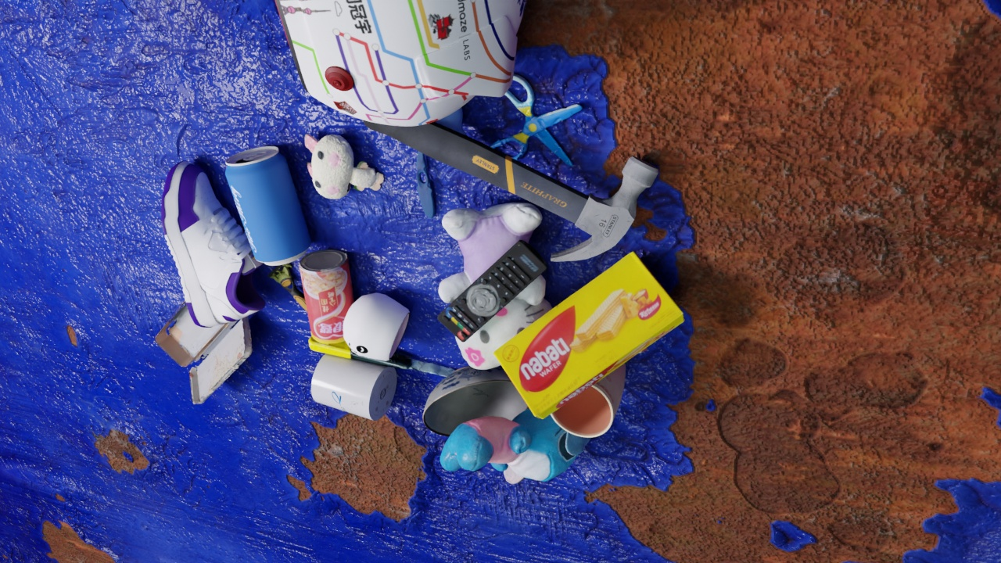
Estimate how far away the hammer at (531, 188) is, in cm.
77.9
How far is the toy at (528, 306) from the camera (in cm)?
87.5
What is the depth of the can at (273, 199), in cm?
96.1
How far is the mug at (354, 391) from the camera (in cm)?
108.5
